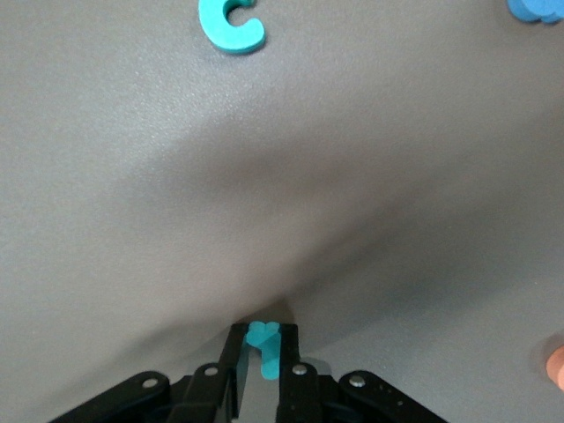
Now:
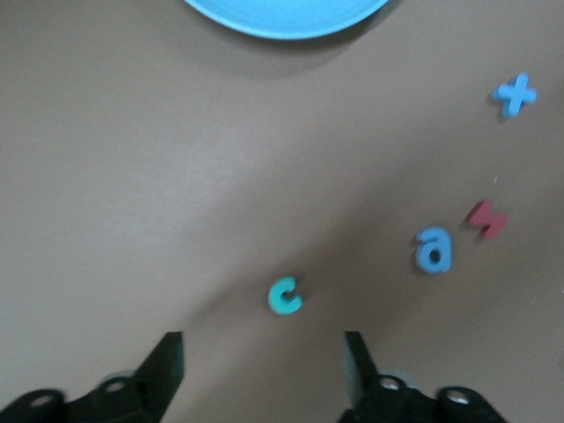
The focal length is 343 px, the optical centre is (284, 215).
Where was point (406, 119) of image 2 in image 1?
out of view
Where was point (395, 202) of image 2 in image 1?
out of view
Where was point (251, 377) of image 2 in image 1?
[154, 179]
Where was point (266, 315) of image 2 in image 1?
[193, 57]
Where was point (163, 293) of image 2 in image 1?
out of view
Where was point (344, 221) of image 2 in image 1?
out of view
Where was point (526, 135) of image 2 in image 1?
out of view
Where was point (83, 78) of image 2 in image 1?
out of view
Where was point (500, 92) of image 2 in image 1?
out of view
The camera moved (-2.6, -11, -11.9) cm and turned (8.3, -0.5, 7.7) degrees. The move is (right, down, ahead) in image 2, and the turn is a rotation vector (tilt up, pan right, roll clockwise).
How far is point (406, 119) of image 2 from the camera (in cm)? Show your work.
Match in image 1: out of view, so can't triangulate
Depth by eye ≈ 25.1 cm
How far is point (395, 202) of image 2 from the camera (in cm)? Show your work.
Match in image 1: out of view, so can't triangulate
Depth by eye ≈ 25.5 cm
